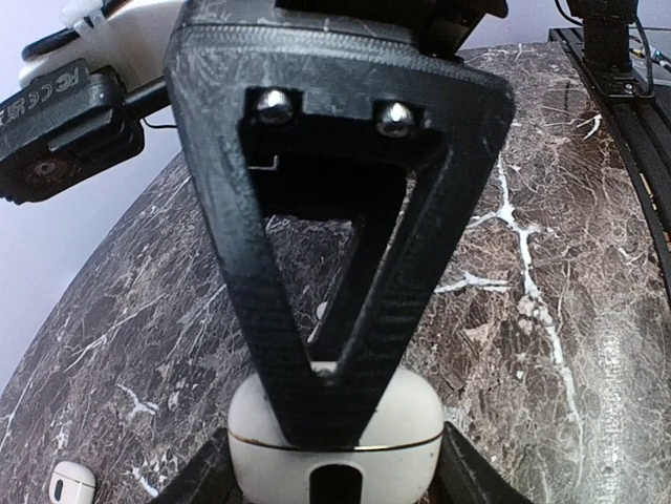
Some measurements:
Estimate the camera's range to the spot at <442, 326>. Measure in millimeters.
roughly 208 mm
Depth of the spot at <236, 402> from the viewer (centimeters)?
roughly 7.6 cm
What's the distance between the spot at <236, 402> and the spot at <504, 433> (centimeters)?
roughly 14.5 cm
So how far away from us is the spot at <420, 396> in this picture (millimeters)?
roughly 78 mm
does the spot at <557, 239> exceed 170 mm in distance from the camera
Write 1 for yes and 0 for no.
1
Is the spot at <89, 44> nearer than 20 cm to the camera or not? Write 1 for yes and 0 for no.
1
